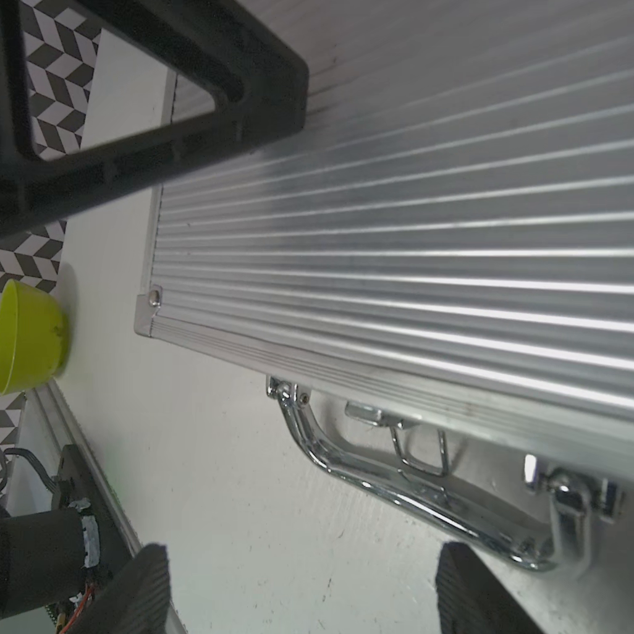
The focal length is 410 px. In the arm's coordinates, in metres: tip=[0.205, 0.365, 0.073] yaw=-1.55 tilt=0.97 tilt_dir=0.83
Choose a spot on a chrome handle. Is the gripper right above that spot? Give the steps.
Chrome handle: at (468, 513)
Going straight down, the gripper lands at: (419, 505)
Offset right in the image: about 0.016 m
Offset up in the image: about 0.001 m
Image right, in the arm's axes = (cos(yaw), sin(yaw)) = (cos(-1.55), sin(-1.55)) = (0.021, -1.000)
Image up, in the arm's axes = (-sin(yaw), cos(yaw)) = (1.000, 0.021)
Move = offset right * image right + offset up * image up = 0.016 * (0.021, -1.000) + 0.001 * (1.000, 0.021) = (0.001, -0.016) m
Goal = tip + move = (0.205, 0.365) + (0.001, -0.016) = (0.206, 0.349) m
Length of the move = sqrt(0.001^2 + (-0.016)^2) = 0.016 m
Lined up (within 0.02 m)? 0.016 < 0.02, so yes
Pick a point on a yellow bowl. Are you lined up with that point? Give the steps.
Yellow bowl: at (31, 319)
Going straight down, the gripper lands at: (419, 505)
Offset right in the image: about -0.368 m
Offset up in the image: about 0.092 m
Image right, in the arm's axes = (cos(yaw), sin(yaw)) = (cos(-1.55), sin(-1.55)) = (0.021, -1.000)
Image up, in the arm's axes = (-sin(yaw), cos(yaw)) = (1.000, 0.021)
Move = offset right * image right + offset up * image up = -0.368 * (0.021, -1.000) + 0.092 * (1.000, 0.021) = (0.084, 0.370) m
Goal = tip + move = (0.205, 0.365) + (0.084, 0.370) = (0.289, 0.735) m
Length of the move = sqrt(0.084^2 + 0.370^2) = 0.379 m
Lined up (within 0.02 m)? 0.379 >= 0.02, so no
